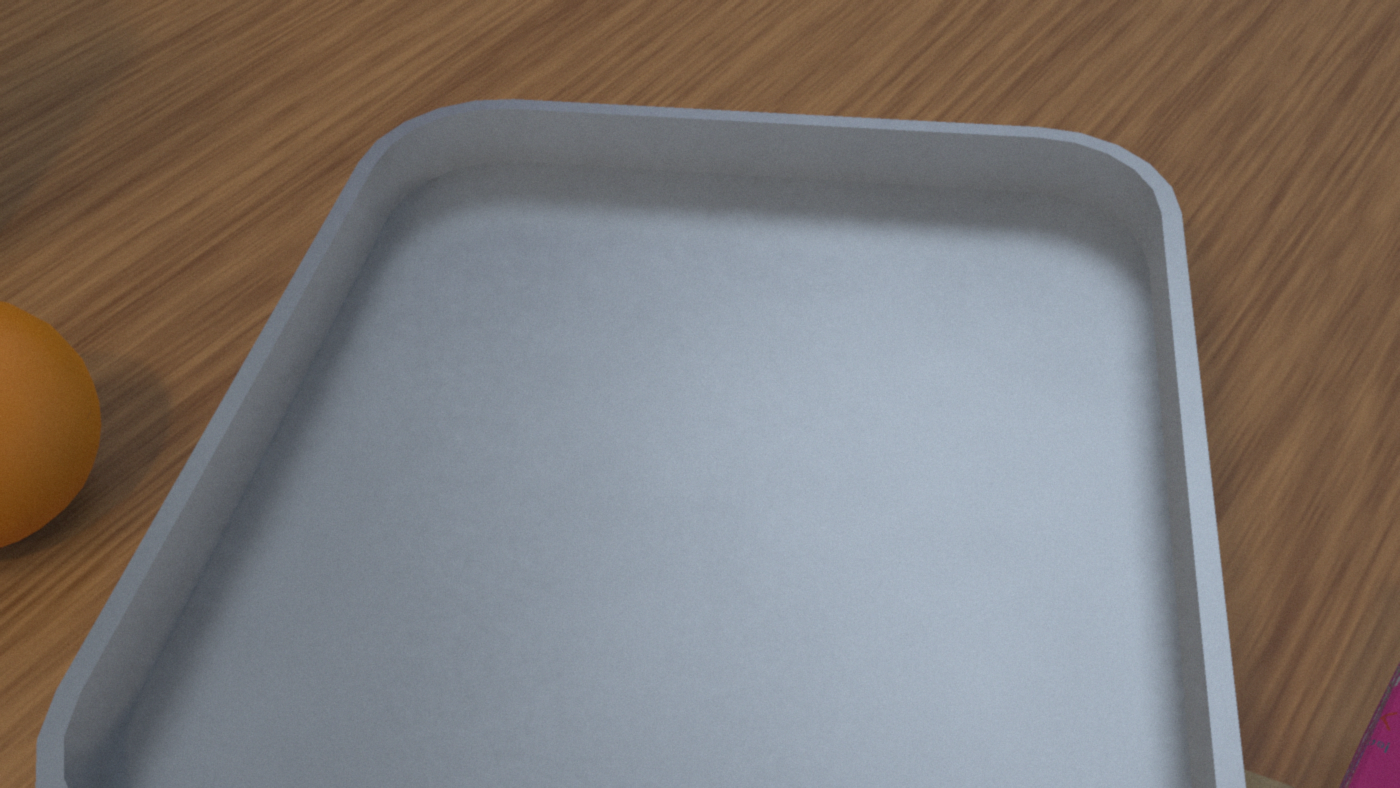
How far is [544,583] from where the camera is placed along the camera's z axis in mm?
321

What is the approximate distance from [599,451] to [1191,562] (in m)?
0.14

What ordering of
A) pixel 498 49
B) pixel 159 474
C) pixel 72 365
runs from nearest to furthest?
pixel 72 365
pixel 159 474
pixel 498 49

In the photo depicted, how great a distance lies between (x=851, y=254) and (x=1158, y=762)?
0.17 m

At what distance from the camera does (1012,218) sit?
40.7 centimetres

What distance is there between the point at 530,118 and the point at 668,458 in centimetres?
13.3

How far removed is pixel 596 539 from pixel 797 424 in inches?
2.32

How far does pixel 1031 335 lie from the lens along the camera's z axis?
0.37m

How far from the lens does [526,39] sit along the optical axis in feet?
1.63

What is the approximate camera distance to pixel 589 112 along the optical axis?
422 millimetres

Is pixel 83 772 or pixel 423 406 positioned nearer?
pixel 83 772

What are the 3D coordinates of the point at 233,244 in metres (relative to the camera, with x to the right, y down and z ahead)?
(-0.137, -0.044, 0.422)

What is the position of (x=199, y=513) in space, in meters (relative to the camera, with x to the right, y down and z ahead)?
(-0.113, 0.027, 0.325)

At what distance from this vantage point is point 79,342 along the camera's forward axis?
1.291 feet

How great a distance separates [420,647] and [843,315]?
0.468 feet

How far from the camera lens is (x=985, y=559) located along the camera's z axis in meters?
0.32

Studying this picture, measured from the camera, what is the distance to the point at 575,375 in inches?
14.54

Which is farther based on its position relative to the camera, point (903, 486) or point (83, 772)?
point (903, 486)

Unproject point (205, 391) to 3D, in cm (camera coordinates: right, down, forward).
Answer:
(-13.0, -0.1, 37.7)

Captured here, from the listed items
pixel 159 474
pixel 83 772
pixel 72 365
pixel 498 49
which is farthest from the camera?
pixel 498 49

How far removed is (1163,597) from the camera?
310mm

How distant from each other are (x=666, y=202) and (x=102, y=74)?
21.6 cm

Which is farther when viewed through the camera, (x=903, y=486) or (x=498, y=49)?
(x=498, y=49)
